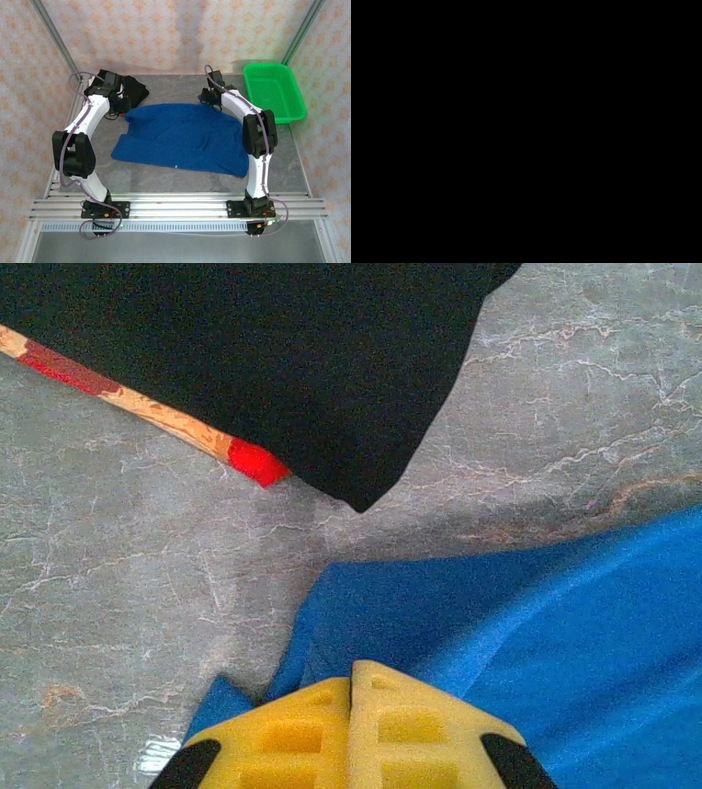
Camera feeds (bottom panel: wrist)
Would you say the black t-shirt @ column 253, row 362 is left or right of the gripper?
Left
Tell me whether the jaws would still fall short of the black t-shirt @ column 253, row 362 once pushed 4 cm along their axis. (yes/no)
Yes
